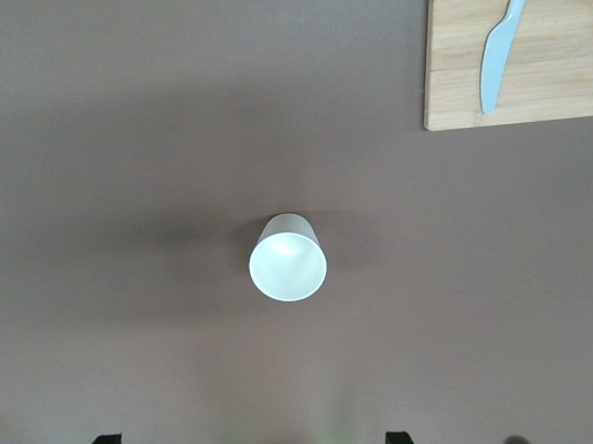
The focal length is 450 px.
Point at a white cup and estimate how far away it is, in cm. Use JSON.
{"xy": [287, 258], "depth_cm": 48.6}
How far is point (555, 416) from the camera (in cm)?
64.3
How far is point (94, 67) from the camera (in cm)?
43.0
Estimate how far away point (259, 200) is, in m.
0.494
